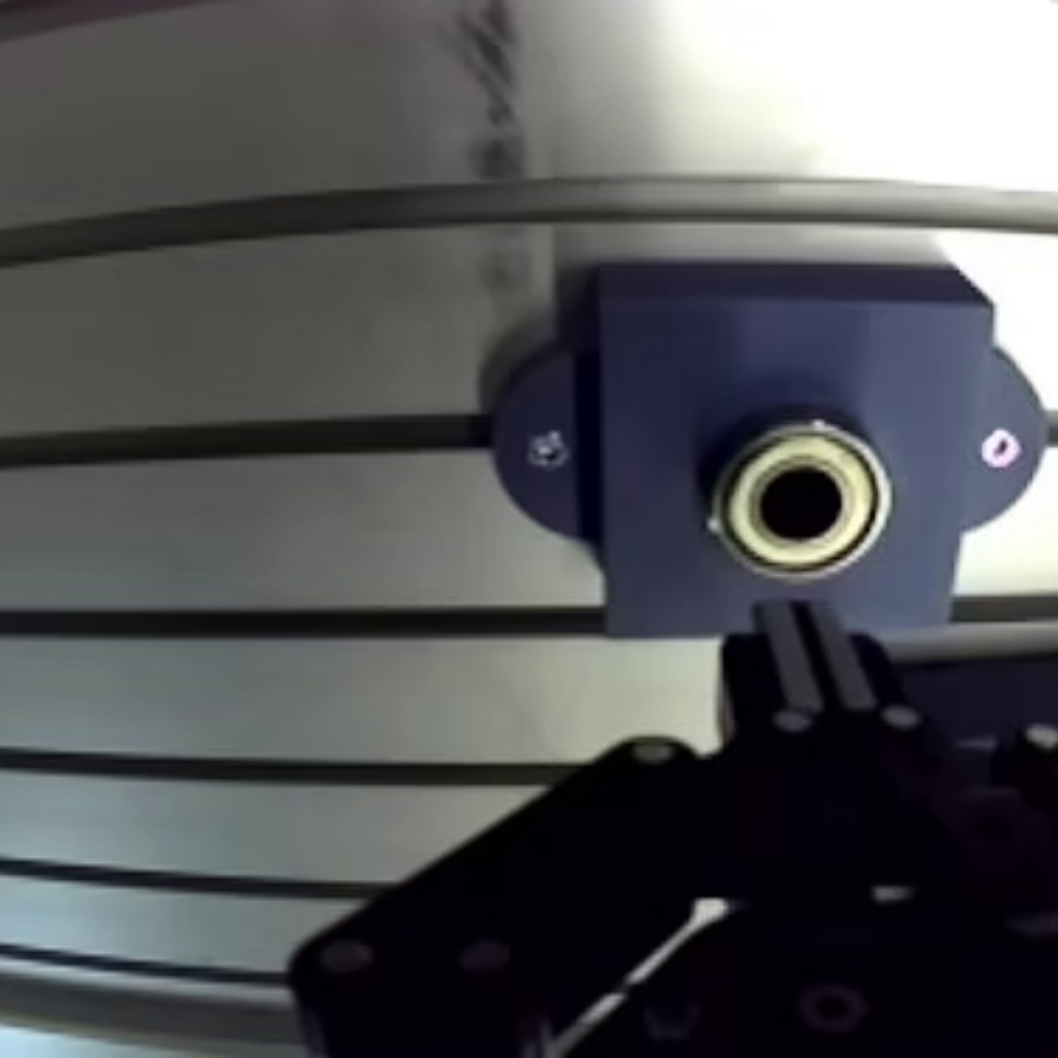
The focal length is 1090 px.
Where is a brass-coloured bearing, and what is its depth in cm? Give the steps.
Position in the image: (806, 493)
Opposite edges: (742, 562), (863, 440)
Size in pixels = √((863 − 742)² + (562 − 440)²) = 172 px
Actual size ≈ 3.3 cm
Distance = focal length × actual size ÷ size in pixels = 1090 × 3.3 ÷ 172 = 20.9 cm
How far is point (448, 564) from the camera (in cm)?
24.7
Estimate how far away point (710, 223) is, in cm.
20.7
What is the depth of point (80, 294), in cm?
21.0
